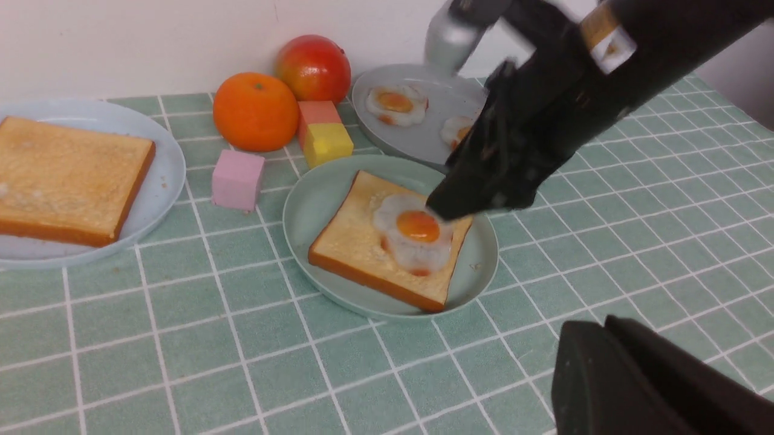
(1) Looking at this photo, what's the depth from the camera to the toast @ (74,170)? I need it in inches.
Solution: 16.6 inches
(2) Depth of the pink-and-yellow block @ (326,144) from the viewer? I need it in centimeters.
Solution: 49.8 centimeters
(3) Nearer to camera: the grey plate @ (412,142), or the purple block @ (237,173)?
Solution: the purple block
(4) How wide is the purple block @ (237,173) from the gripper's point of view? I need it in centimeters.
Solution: 3.7 centimeters
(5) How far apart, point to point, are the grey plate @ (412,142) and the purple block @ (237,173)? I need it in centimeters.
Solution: 21.4 centimeters
